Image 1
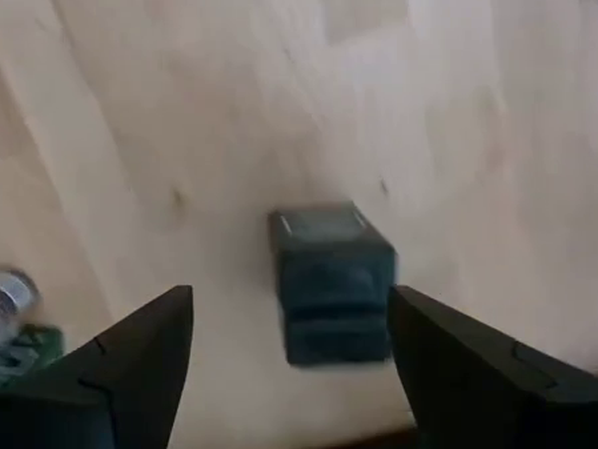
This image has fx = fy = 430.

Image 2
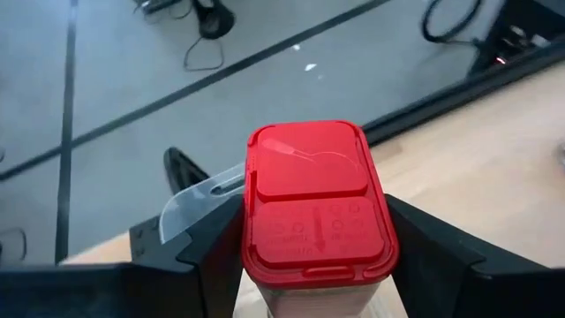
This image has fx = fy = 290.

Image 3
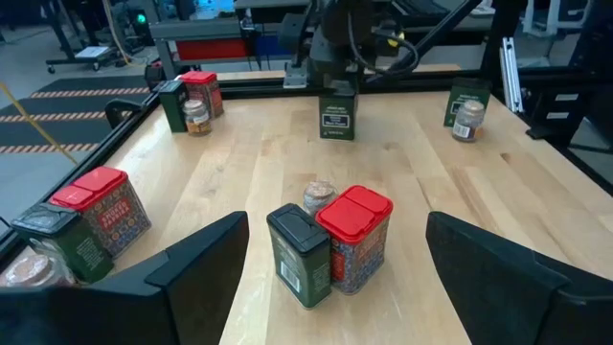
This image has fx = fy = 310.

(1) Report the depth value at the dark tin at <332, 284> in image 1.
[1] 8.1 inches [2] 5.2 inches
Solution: 1
